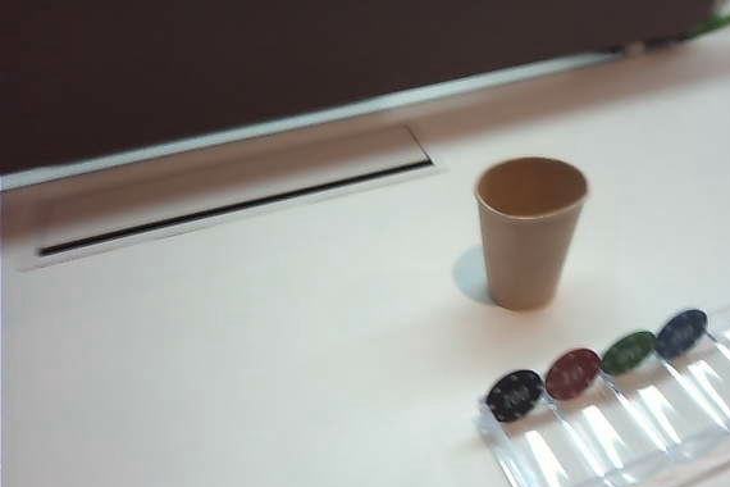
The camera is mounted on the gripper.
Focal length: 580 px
Is a small cleared corner of the counter enough for the cup if it's enough for the black chip @ [515, 396]? Answer: No
If a list named the black chip @ [515, 396] as the bulky one and the cup as the compact one, would the list contain an error? Answer: Yes
Say the cup is blown leftward. Does it drift toward the edge or the middle of the image? Answer: The middle
If you kept only the pixel columns with index above width / 2, would the cup still be visible? Answer: Yes
